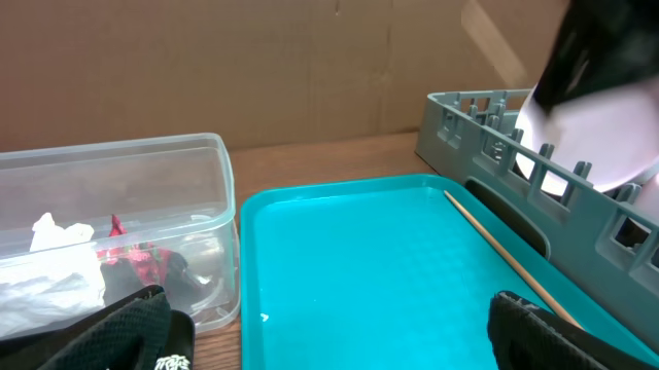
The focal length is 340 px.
Operator: What's the distance to the spot at pixel <462, 311> from the camera position, in mm? Just the number.
Robot: 296
Operator: Say the depth of the spot at pixel <497, 337>. Report lengths in mm. Just the number.
Robot: 91
Operator: depth check: the spot at pixel <370, 37> vs the spot at pixel <255, 342>, which is farther
Robot: spot at pixel <370, 37>
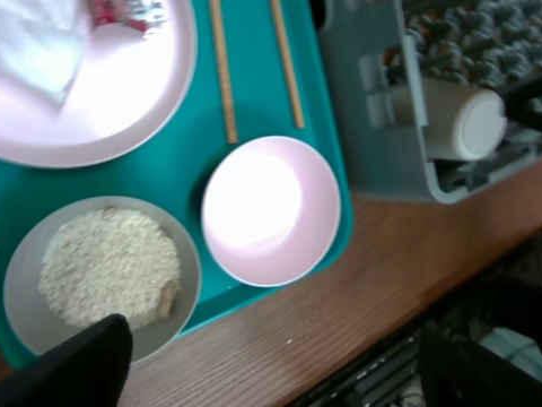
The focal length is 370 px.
Operator: What's the distance to the spot at pixel <93, 45> from the camera position, in mm? Just the number.
Robot: 263
Operator: Say the depth of the spot at pixel <268, 273>. Report lengths in mm. Just the number.
Robot: 310
Operator: depth check: the spot at pixel <132, 251> vs the spot at pixel <66, 55>, which is farther
Robot: spot at pixel <132, 251>
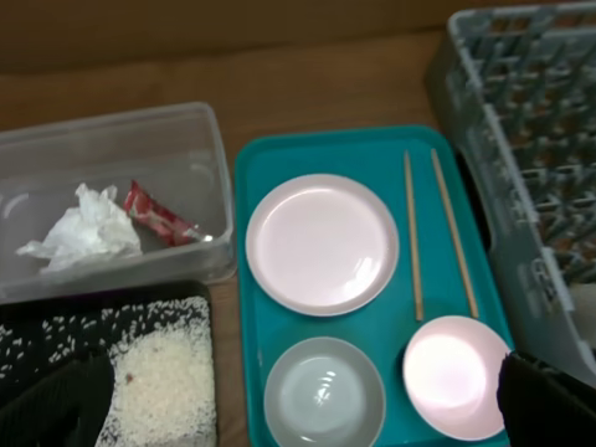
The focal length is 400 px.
Operator: What's the distance to the spot at pixel <327, 209> from the camera position, in mm? Just the number.
Robot: 526
Operator: Say the depth of the spot at pixel <443, 91>. Report lengths in mm. Just the number.
Robot: 575
Operator: depth check: the spot at pixel <190, 130> vs the spot at pixel <162, 52>, which is farther
Robot: spot at pixel <162, 52>
